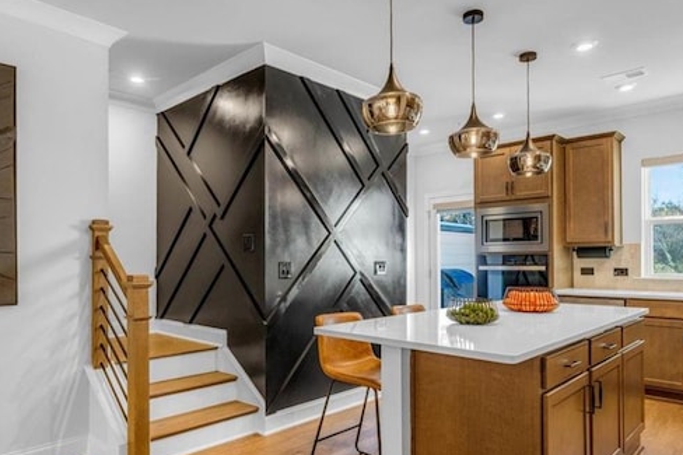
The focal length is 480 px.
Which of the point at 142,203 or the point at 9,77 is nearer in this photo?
the point at 9,77

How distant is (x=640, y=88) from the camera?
4.41 metres

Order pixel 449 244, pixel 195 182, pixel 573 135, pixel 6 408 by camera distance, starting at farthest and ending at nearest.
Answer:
pixel 449 244 → pixel 573 135 → pixel 195 182 → pixel 6 408

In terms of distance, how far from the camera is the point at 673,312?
403 centimetres

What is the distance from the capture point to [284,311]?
3698 mm

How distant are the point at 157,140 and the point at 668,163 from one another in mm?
5077

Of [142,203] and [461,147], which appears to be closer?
[461,147]

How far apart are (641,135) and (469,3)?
3.01 meters

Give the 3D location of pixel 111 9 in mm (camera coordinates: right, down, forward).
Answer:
(-1446, -1375, 3192)

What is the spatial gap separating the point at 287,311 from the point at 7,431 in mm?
1831

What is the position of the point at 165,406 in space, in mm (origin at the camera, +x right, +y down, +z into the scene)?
(-1216, 1249, 3392)

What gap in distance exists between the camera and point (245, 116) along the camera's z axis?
3874 mm

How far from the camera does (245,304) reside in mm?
3757

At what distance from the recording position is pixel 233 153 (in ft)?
13.0

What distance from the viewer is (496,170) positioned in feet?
17.6

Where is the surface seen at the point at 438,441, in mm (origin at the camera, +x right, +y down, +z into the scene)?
(448, 983, 2160)

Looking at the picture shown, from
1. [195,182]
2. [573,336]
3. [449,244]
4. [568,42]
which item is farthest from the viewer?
[449,244]

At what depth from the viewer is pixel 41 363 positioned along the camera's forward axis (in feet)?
10.1

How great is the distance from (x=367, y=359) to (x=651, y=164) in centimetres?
376

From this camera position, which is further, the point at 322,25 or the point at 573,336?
the point at 322,25

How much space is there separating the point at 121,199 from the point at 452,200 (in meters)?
3.97

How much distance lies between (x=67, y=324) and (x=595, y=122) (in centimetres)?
530

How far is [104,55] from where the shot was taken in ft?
11.5
